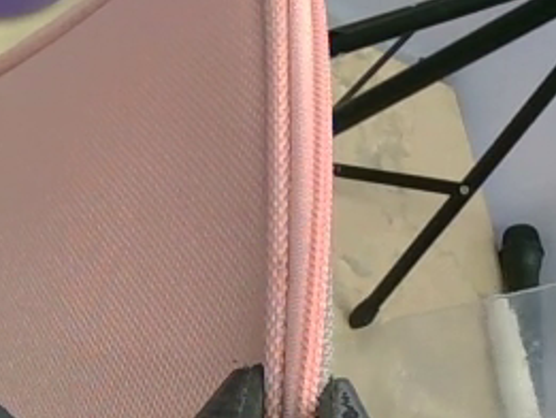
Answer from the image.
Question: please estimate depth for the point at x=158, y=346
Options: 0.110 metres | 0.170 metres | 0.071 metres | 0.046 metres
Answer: 0.170 metres

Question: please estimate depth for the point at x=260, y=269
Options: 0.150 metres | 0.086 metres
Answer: 0.150 metres

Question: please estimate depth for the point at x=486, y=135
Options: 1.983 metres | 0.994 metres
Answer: 0.994 metres

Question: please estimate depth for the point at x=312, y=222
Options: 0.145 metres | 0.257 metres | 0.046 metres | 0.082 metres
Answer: 0.145 metres

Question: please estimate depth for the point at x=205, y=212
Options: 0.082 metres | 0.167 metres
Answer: 0.167 metres

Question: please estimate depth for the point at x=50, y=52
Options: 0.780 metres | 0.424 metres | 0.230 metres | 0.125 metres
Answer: 0.230 metres

